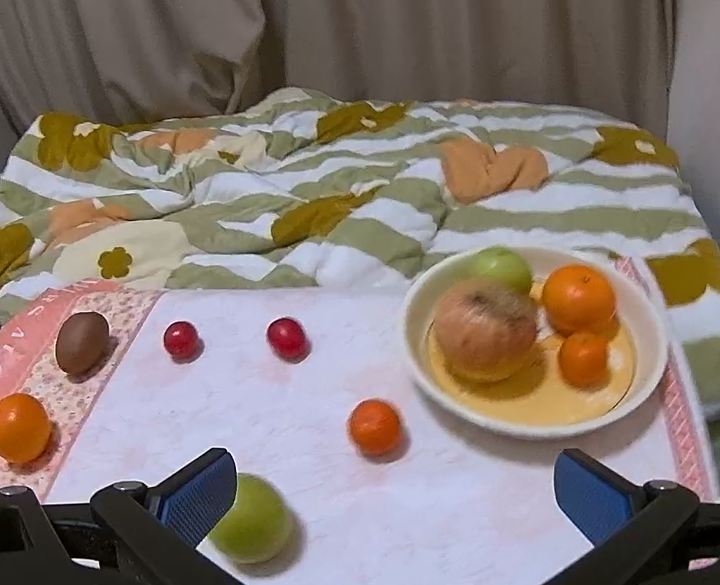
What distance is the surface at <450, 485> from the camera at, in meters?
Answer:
Approx. 0.311 m
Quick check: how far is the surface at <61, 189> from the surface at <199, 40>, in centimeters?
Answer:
Approx. 56.0 cm
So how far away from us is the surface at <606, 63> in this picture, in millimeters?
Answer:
Approx. 1303 mm
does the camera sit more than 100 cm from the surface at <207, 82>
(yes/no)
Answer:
Yes
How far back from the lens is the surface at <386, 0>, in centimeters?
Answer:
Approx. 130.6 cm
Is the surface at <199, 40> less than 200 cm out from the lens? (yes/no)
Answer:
Yes
